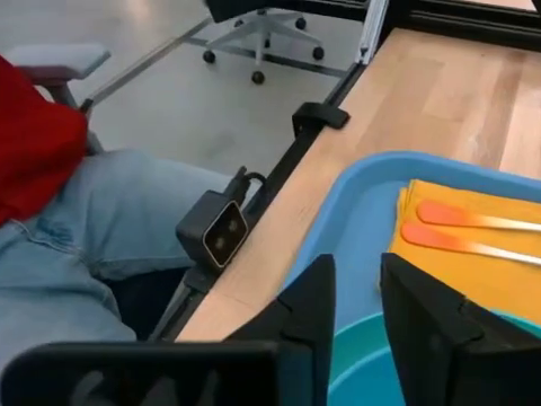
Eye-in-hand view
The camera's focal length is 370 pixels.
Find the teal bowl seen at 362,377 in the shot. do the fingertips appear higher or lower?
higher
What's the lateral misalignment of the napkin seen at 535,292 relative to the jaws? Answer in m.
0.147 right
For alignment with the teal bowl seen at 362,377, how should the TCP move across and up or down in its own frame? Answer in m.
0.016 right, then 0.130 down
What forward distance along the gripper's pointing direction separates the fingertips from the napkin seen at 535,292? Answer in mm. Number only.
131
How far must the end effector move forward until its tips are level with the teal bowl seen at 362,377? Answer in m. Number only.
0.083
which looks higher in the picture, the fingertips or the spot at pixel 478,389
the fingertips
